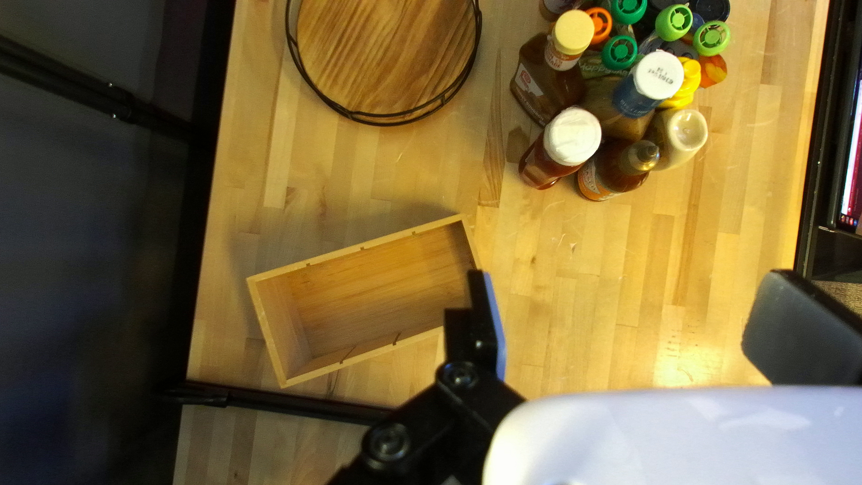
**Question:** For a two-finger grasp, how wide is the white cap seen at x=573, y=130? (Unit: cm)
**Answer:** 5.9

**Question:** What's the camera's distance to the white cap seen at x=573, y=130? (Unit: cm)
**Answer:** 46.5

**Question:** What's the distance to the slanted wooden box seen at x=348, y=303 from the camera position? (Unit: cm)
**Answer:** 61.4

